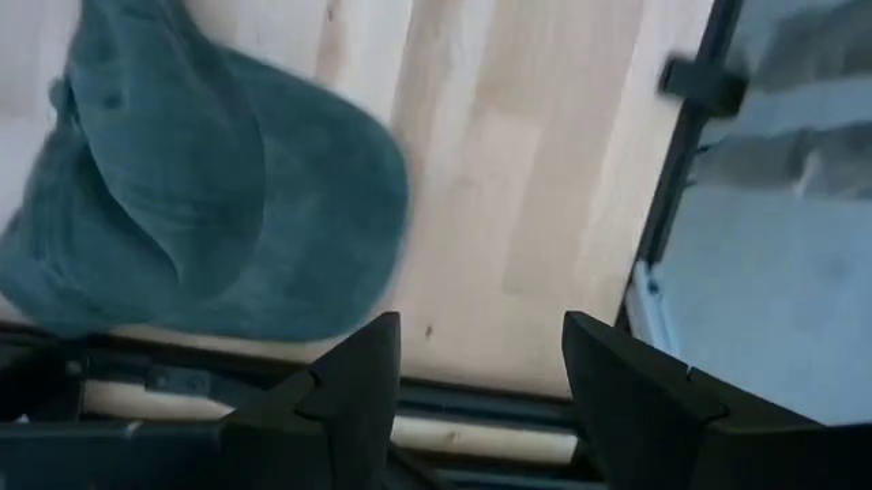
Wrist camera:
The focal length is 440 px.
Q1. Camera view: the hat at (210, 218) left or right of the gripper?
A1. Left

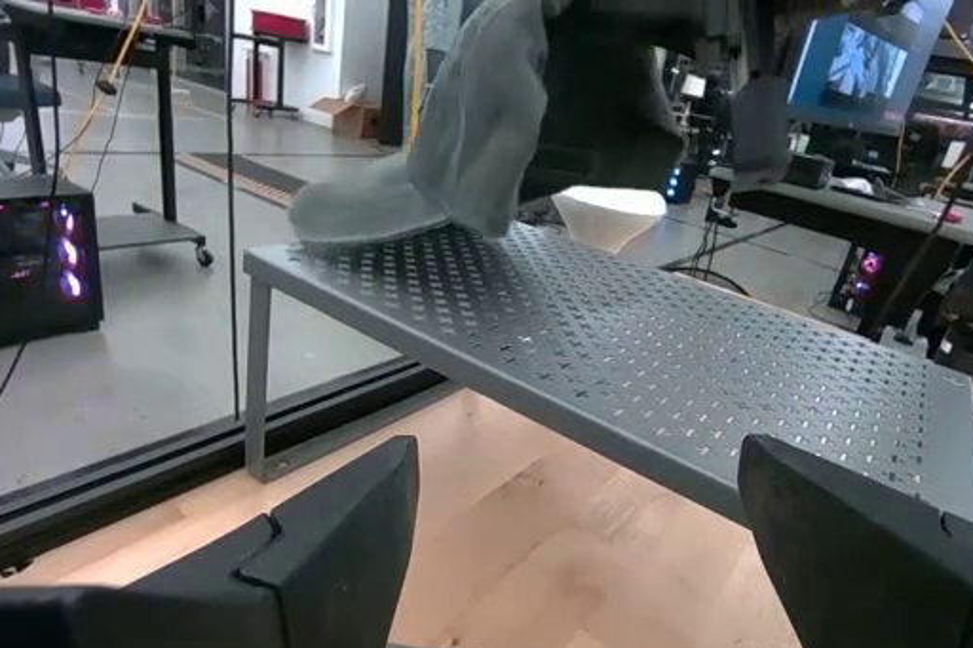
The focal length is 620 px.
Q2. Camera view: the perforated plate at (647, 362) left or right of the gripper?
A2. Right

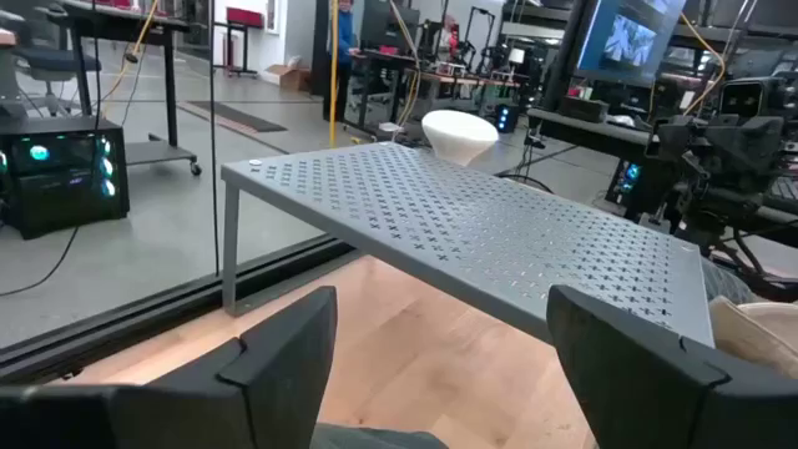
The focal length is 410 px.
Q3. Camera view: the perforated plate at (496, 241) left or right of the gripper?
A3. Right

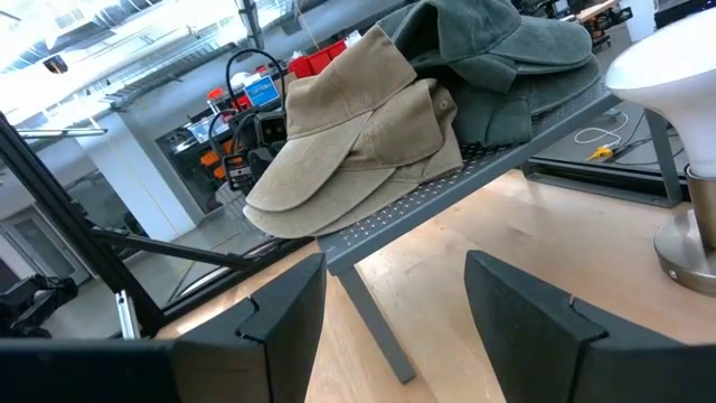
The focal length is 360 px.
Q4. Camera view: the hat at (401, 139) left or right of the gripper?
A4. Right

